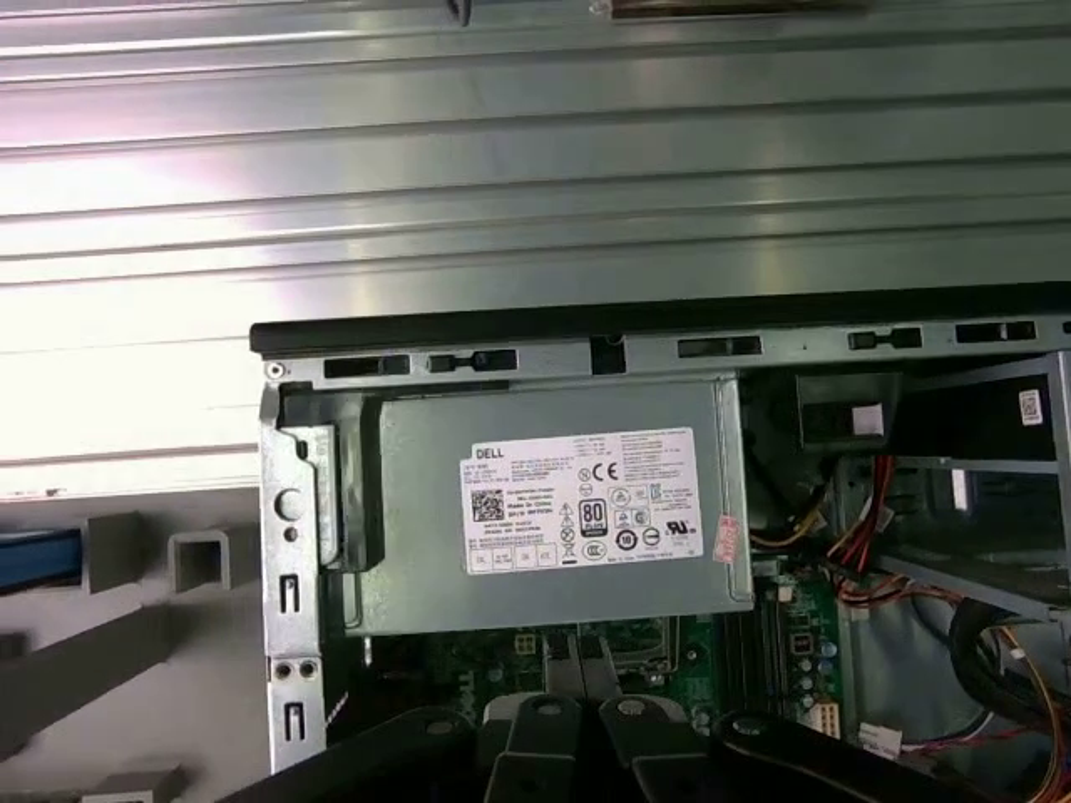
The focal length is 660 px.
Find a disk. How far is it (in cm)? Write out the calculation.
Position in the image: (39, 557)
Opposite edges: (38, 533), (43, 588)
Size in the image = sqrt((43 - 38)^2 + (588 - 533)^2) = 55 px
True size: about 2.6 cm
Distance from the camera = focal length * true size / size in the image = 660 * 2.6 / 55 = 31.2 cm
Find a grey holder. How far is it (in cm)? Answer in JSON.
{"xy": [183, 685], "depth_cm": 35.6}
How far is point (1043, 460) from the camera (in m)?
0.23
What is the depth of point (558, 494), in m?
0.22
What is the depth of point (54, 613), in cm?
35.4
